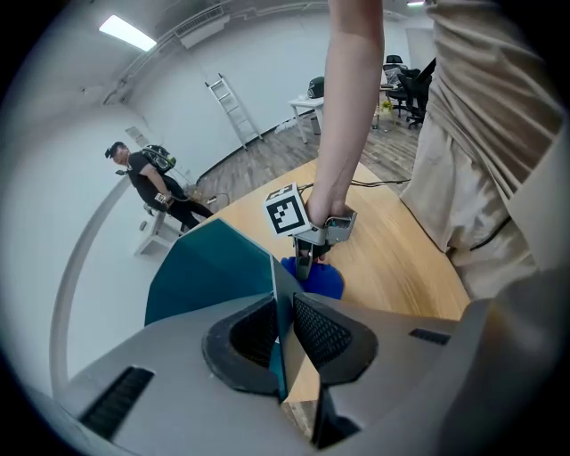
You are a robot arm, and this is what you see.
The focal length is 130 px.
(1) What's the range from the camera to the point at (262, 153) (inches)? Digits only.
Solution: 106.7
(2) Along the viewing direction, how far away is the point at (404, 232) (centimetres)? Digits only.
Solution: 33.0
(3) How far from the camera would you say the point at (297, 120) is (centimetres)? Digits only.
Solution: 205.4
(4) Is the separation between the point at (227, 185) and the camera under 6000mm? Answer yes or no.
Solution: yes
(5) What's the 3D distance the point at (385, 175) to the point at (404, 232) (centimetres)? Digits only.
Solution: 146.1
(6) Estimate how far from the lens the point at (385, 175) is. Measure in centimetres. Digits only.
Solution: 134.7
